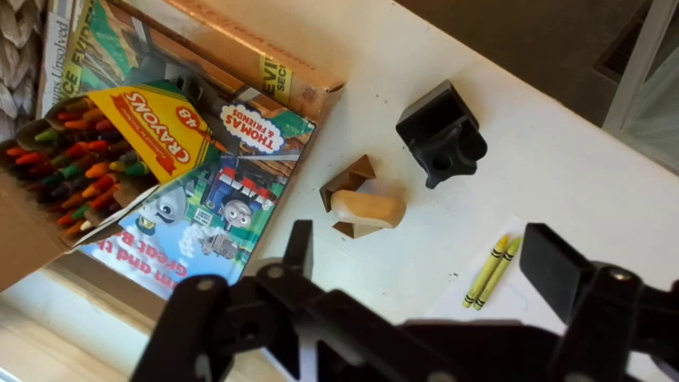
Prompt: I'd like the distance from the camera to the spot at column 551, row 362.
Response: Roughly 7.3 centimeters.

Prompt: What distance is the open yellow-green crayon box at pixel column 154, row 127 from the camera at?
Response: Roughly 27.6 centimeters.

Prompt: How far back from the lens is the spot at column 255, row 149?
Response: Roughly 32.6 centimeters.

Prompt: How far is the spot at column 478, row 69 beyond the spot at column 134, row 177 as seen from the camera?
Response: Roughly 6.6 centimeters.

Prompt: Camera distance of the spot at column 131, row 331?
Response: Roughly 43.5 centimeters.

